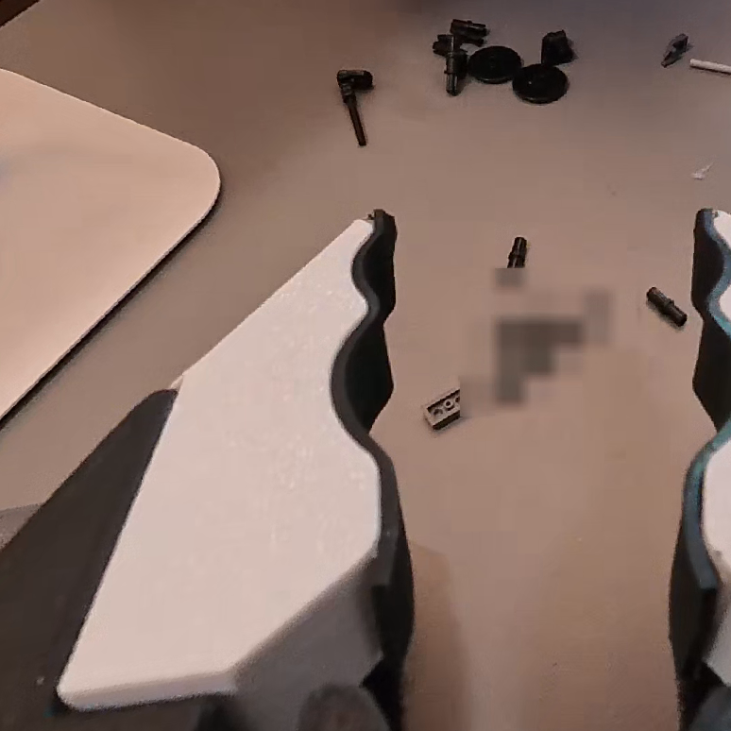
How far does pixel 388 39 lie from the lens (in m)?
0.349

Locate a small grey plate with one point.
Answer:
[442,411]

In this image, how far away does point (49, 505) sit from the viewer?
8.7cm

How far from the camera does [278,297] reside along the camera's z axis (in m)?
0.112

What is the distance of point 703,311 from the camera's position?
122mm

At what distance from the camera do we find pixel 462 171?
29.7 centimetres

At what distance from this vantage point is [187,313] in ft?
0.947
